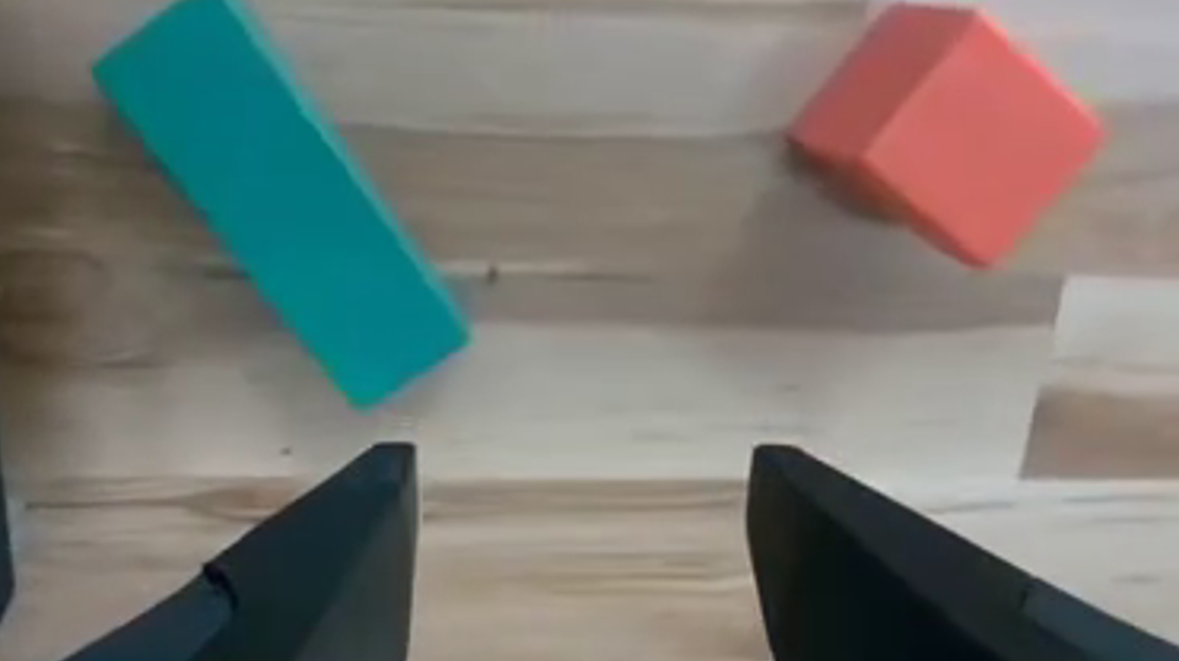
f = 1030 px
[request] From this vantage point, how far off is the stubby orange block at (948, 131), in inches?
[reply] That's 6.1 inches.
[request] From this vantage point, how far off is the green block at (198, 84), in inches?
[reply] That's 6.3 inches.
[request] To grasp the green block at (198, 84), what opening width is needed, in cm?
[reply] Around 2.6 centimetres across.
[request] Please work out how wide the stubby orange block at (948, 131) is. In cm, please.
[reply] 4.0 centimetres or so.
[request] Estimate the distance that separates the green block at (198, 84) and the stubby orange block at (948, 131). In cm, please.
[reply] Around 11.5 centimetres, point to point.
